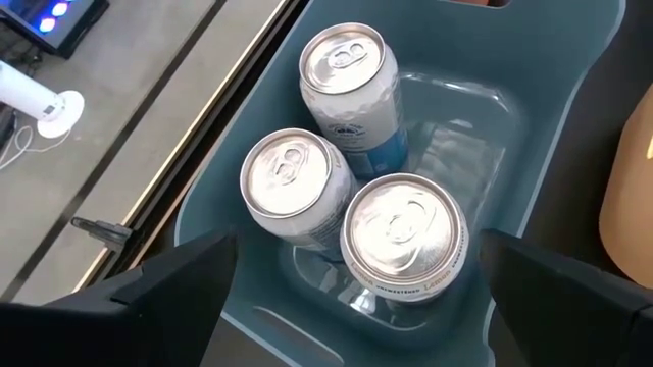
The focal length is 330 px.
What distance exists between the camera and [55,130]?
180.2 cm

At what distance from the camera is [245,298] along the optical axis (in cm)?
19.9

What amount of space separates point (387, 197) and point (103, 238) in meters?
0.304

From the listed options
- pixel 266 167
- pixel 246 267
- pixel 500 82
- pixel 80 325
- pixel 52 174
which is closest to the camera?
pixel 80 325

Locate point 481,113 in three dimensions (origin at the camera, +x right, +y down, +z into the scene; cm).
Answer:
(13.6, -6.6, 29.6)

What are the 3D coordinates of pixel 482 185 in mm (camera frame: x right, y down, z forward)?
(127, -1, 275)

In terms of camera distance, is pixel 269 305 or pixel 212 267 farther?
pixel 269 305

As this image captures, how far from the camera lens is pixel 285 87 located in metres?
0.238

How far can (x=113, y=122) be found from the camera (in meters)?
1.698

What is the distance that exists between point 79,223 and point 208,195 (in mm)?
215

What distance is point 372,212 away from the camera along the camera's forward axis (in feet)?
0.540

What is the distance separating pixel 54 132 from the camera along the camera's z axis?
5.907ft

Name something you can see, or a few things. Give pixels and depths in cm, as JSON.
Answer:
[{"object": "blue bin", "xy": [541, 112], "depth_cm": 25.3}]

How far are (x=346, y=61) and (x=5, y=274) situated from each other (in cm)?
210.4

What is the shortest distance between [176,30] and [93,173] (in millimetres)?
890

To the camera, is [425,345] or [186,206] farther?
[425,345]

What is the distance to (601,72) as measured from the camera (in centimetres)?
28.4

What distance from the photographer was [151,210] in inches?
13.39
